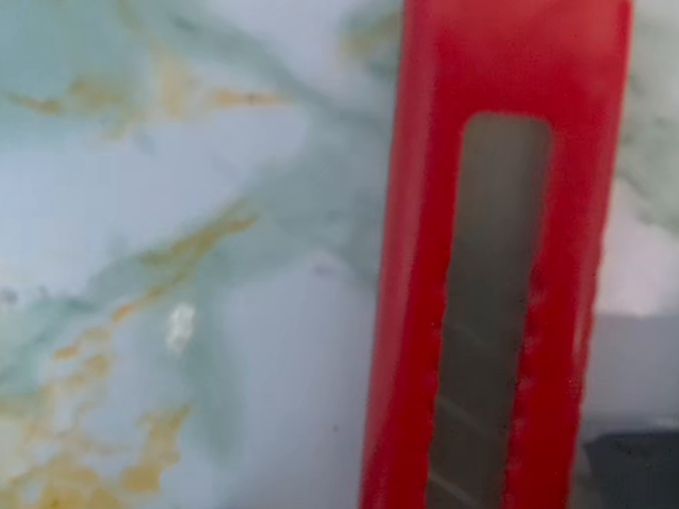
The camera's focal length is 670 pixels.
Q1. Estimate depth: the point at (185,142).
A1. Approx. 8 cm

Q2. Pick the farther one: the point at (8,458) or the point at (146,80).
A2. The point at (8,458)

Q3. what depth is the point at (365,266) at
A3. Approx. 9 cm

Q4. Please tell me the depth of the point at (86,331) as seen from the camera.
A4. Approx. 9 cm

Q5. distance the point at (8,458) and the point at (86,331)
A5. Approx. 2 cm

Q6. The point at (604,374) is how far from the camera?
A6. Approx. 9 cm

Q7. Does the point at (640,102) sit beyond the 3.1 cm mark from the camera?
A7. Yep

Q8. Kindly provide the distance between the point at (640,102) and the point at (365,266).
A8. Approx. 4 cm

